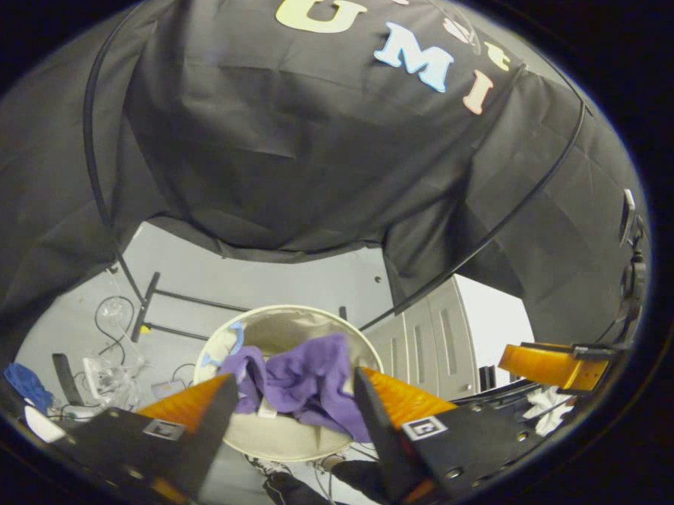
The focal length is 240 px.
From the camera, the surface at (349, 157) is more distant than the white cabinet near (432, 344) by 159 millimeters.
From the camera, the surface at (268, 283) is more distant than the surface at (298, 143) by 328 millimeters.
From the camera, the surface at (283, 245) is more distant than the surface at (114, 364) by 585 millimeters.
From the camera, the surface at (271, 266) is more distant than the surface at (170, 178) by 389 millimeters.
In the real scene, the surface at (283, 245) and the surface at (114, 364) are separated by 992 millimeters, point to point.
